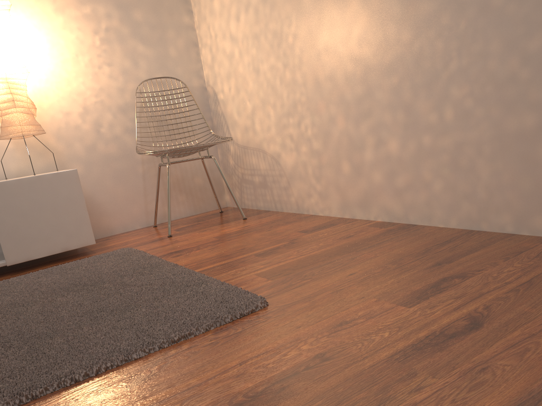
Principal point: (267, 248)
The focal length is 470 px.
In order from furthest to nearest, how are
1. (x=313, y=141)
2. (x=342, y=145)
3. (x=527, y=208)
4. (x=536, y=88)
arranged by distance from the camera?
(x=313, y=141)
(x=342, y=145)
(x=527, y=208)
(x=536, y=88)

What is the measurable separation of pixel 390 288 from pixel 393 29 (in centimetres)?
110

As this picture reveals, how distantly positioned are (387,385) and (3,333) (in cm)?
113

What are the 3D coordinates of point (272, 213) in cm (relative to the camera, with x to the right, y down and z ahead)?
(3, -21, 279)

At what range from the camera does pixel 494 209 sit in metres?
1.66

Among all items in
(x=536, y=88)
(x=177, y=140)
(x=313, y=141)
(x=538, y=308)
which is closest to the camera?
(x=538, y=308)

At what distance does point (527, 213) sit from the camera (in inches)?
61.8

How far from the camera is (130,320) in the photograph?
1332mm

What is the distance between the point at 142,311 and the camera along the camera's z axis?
4.57 ft

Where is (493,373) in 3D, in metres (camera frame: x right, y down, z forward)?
(0.40, 0.22, 0.83)

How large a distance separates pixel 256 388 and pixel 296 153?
1.81 meters

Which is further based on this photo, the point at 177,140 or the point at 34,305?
the point at 177,140

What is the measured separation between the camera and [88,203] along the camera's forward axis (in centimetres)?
282

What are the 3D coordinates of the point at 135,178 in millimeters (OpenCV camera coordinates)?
(-833, -439, 2953)

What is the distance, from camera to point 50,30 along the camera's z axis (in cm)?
259

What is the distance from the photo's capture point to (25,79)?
7.66ft

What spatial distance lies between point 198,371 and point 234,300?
1.19 feet

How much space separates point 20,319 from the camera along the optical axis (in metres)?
1.50

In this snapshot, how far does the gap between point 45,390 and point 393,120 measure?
62.8 inches

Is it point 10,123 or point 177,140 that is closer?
point 10,123

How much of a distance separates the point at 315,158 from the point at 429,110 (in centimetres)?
73

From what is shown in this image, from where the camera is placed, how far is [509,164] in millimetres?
1575

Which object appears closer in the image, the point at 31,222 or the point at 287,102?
the point at 31,222
